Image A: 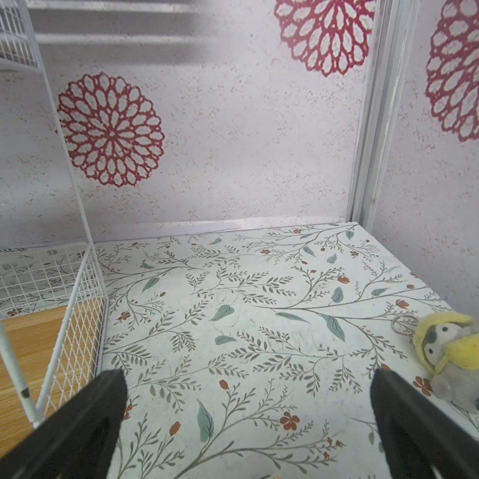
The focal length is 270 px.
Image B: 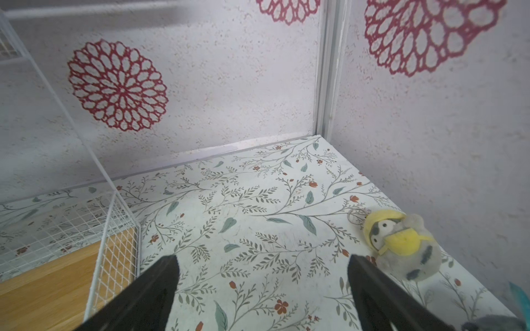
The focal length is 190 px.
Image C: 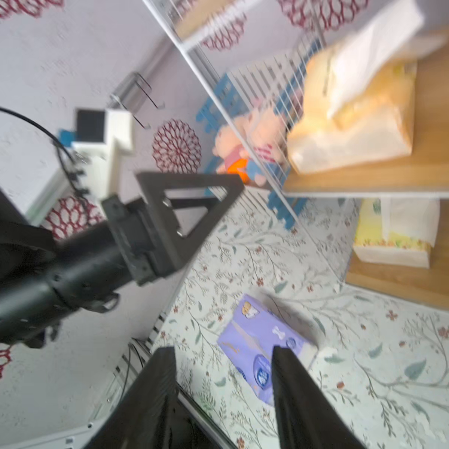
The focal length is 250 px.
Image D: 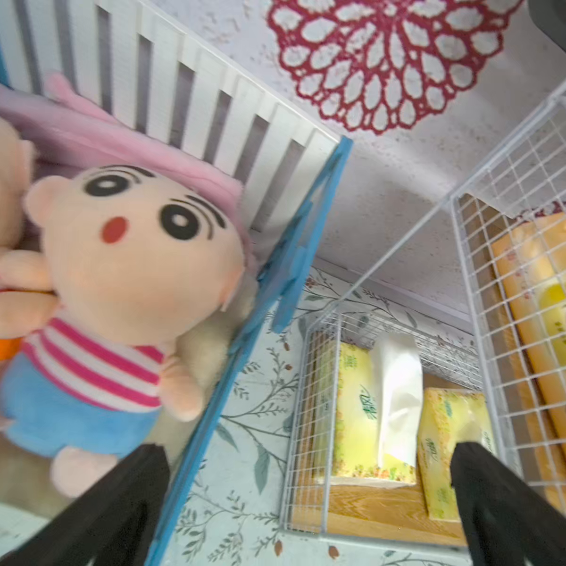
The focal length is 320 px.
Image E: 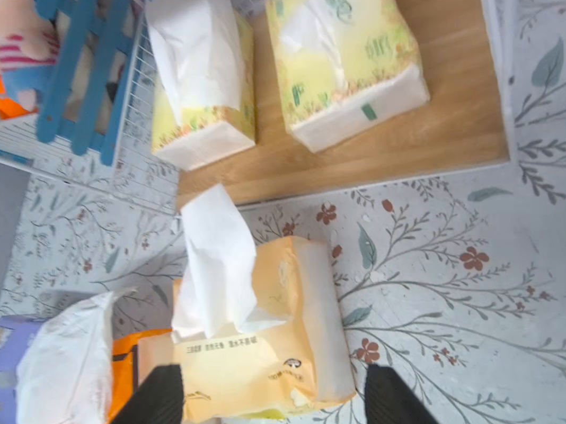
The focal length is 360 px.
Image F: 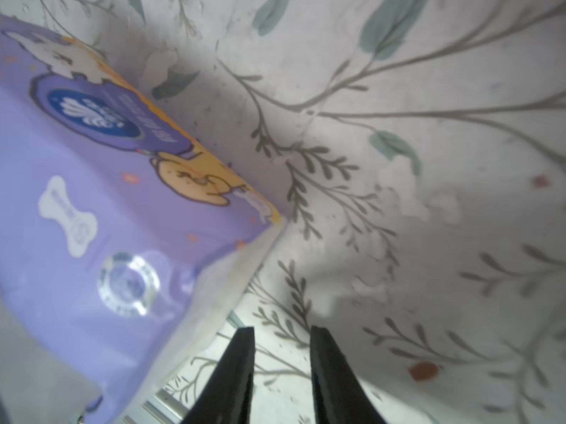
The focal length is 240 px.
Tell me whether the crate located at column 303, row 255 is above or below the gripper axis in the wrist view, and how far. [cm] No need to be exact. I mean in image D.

Up: 2 centimetres

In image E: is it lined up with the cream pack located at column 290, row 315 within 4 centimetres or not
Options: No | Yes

No

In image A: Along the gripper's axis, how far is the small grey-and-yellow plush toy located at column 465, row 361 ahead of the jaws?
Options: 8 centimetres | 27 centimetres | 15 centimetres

8 centimetres

